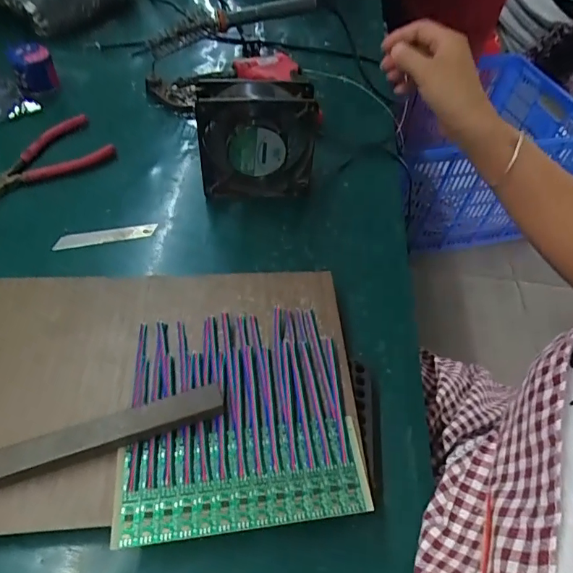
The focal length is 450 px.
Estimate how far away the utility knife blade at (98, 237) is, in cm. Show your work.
Edges: (55, 243), (155, 229)
True size ~ 10.6 cm
Apparent size = sqrt((155 - 55)**2 + (243 - 229)**2) = 101 px
Distance from the camera = focal length * true size / apparent size = 450 * 10.6 / 101 = 47.2 cm
